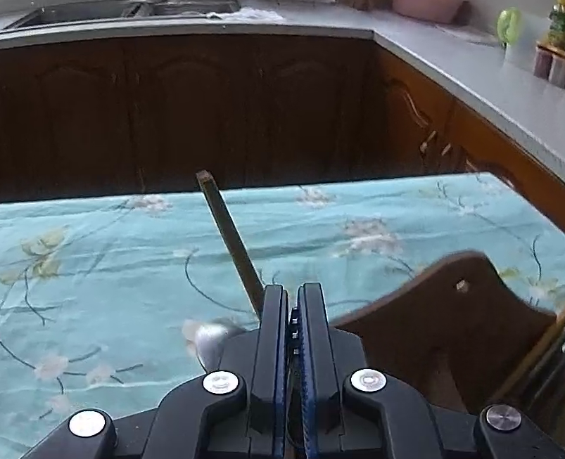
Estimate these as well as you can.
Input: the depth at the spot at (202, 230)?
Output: It's roughly 17.4 in from the lens.
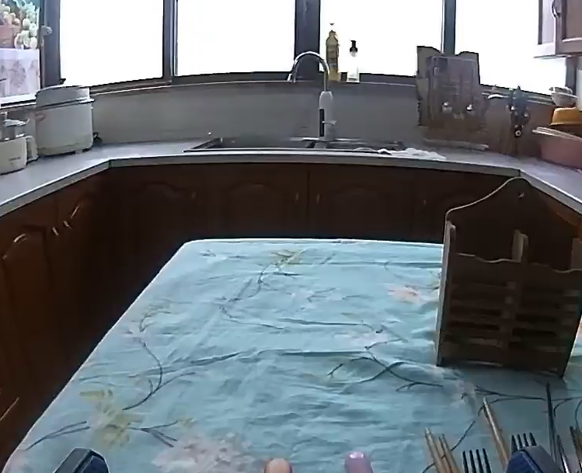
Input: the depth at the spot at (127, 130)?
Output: It's roughly 86.5 in from the lens.
